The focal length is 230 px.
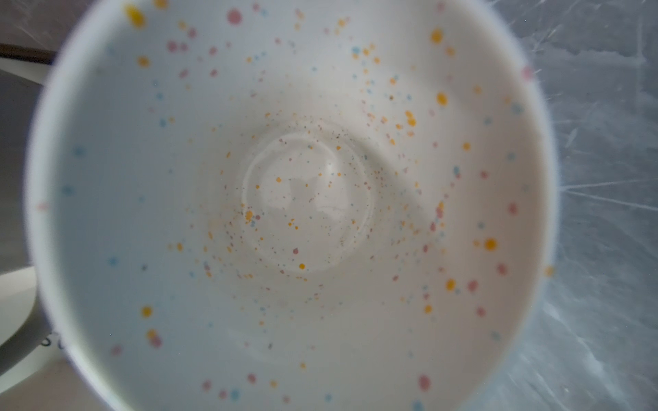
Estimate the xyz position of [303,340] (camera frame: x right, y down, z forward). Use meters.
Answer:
(-0.006, 0.045, 0.078)

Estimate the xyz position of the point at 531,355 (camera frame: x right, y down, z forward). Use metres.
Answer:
(0.128, 0.089, 0.141)

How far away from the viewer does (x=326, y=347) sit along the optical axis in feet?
0.248

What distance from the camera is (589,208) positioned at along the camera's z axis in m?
0.135

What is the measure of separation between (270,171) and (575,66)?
18.3 cm

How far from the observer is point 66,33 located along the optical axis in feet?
0.469

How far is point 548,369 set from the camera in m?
0.141

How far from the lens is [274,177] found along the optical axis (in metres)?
0.129

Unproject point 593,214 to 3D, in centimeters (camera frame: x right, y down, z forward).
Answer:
(16.0, 0.9, 13.5)

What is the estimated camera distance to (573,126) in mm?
134

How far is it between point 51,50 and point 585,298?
1.164 feet

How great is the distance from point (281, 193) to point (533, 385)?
18.9 cm

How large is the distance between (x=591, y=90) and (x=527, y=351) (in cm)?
14.9

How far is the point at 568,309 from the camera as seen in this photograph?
0.138 meters

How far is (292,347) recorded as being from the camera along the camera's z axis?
0.243 feet

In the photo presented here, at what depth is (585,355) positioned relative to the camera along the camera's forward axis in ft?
0.457
